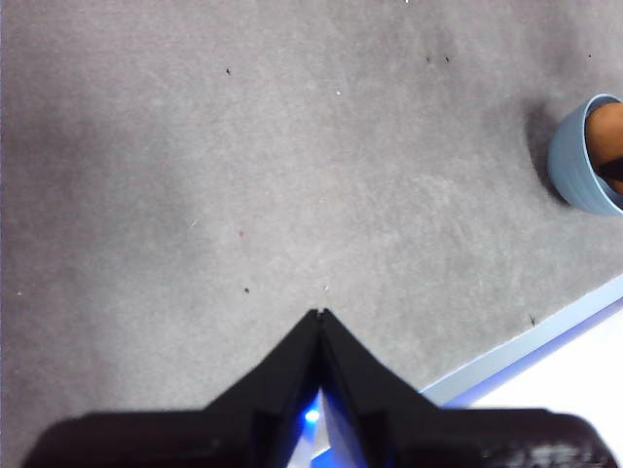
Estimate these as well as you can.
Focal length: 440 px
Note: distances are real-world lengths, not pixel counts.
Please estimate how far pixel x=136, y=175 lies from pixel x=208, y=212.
Roughly 4.6 cm
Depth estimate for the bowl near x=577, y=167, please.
Roughly 40.1 cm
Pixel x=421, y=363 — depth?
Roughly 33.5 cm
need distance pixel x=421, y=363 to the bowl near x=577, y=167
Roughly 23.1 cm
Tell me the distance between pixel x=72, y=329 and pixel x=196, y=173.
Roughly 11.2 cm
